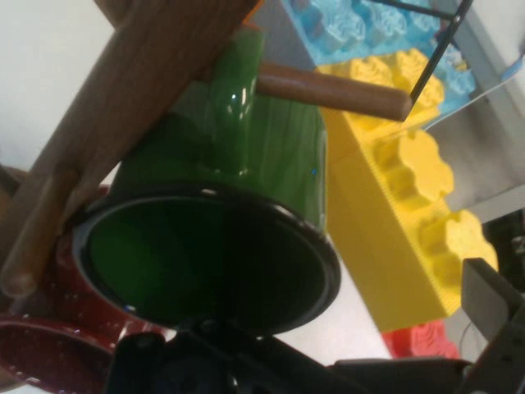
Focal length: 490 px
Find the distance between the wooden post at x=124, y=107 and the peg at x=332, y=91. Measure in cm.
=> 7 cm.
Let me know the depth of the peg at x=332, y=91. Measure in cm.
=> 15 cm.
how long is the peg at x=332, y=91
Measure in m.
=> 0.05 m.
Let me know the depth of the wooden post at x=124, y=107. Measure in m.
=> 0.16 m.
